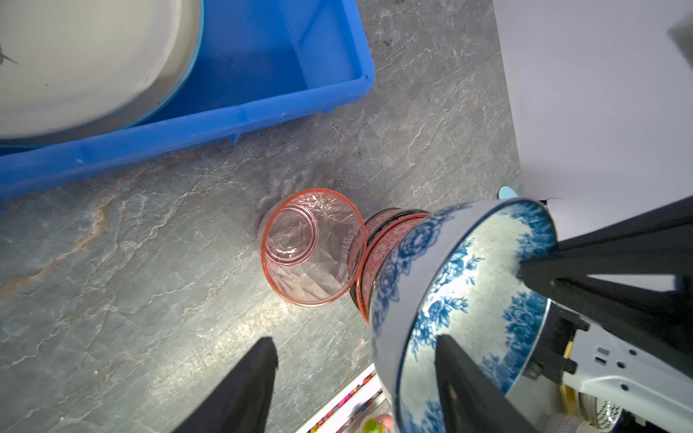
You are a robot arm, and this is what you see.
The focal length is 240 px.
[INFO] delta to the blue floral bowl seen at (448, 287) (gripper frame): 65 mm right / 23 mm down / 58 mm forward
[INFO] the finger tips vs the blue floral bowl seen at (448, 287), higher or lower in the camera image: lower
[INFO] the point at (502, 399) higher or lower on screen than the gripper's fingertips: lower
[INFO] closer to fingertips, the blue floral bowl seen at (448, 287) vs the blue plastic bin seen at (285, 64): the blue floral bowl
